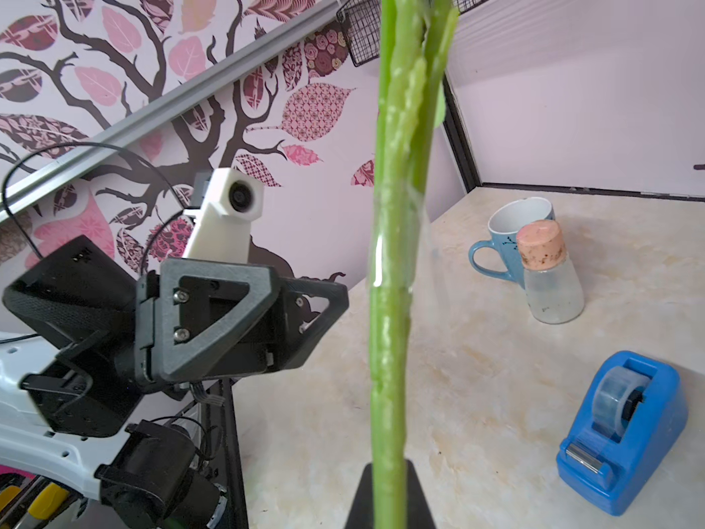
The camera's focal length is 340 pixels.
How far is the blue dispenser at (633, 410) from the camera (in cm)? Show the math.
Physical size ≈ 12.2 cm
Endpoints: (580, 493), (664, 363)
Apparent size = √((664 - 580)² + (493 - 363)²) = 155 px
Depth = focal length · physical size / apparent size = 340 · 12.2 / 155 = 26.8 cm
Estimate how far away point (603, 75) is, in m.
0.51
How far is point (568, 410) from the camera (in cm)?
34.0
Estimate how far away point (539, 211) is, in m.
0.46
